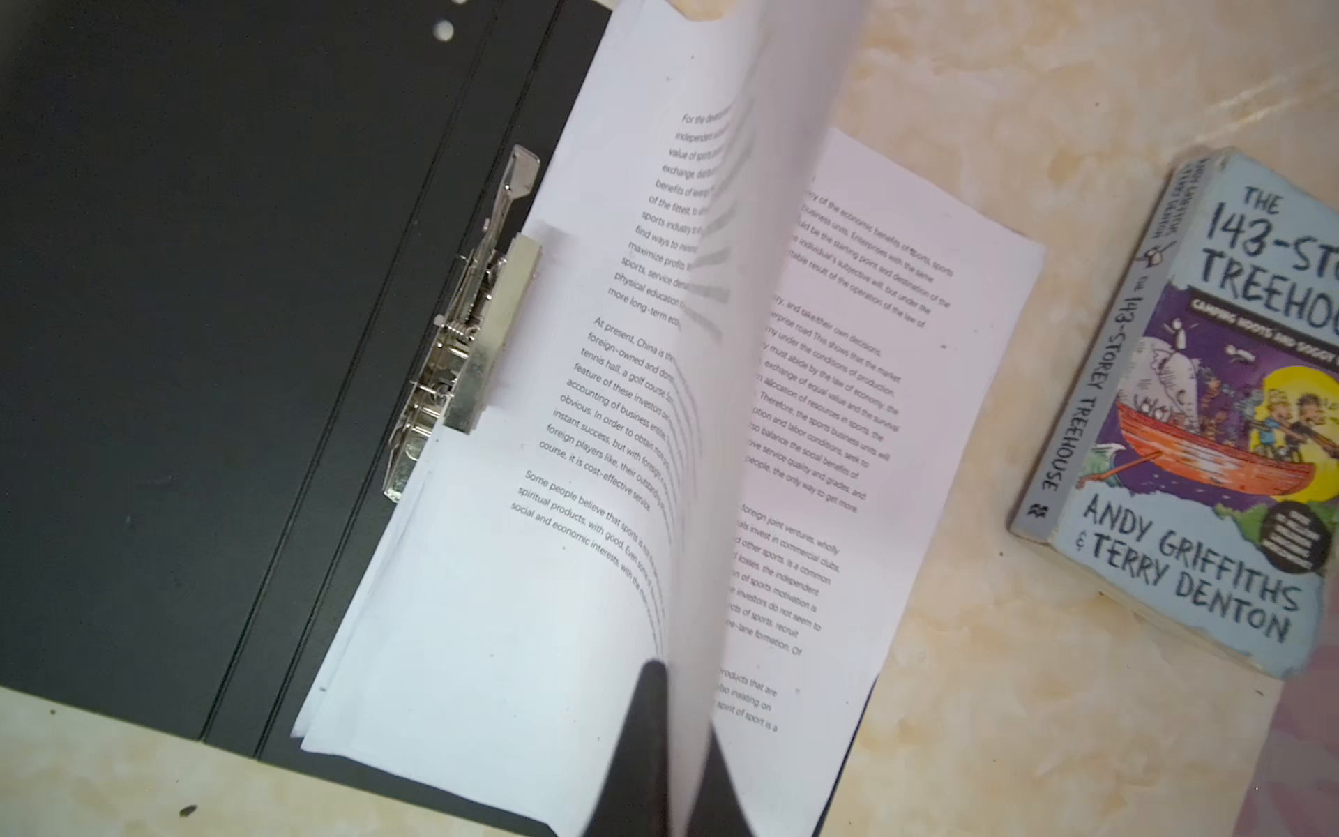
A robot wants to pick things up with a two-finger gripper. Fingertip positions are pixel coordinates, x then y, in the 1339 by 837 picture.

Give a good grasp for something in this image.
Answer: [[460, 322], [542, 356]]

